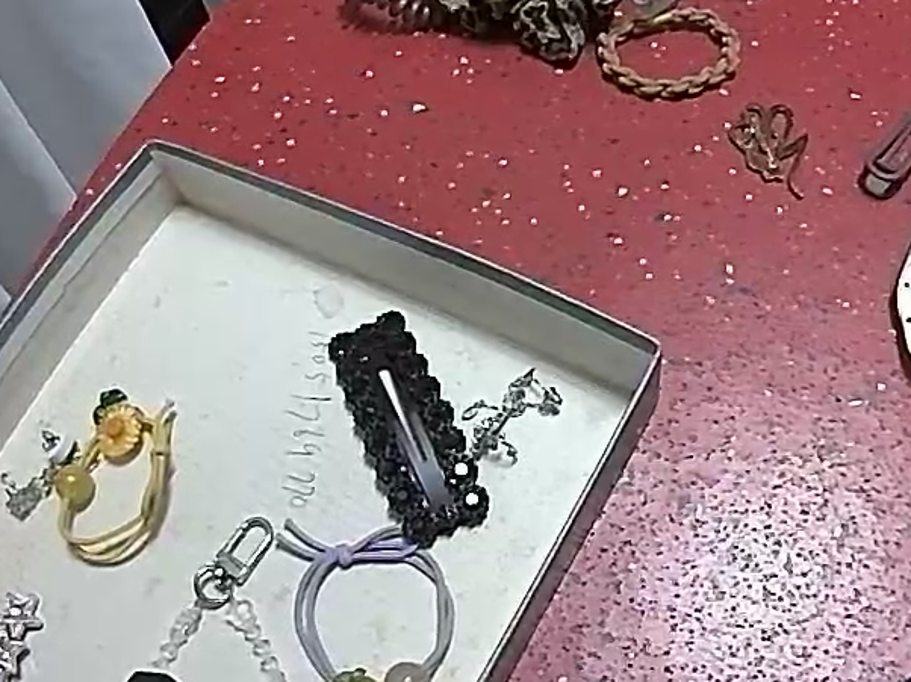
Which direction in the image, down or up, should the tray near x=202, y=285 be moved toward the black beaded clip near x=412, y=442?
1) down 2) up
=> 1)
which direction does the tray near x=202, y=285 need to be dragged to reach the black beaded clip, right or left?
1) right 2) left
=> 1)
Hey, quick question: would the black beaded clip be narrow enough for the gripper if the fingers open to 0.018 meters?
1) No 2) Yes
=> 1)
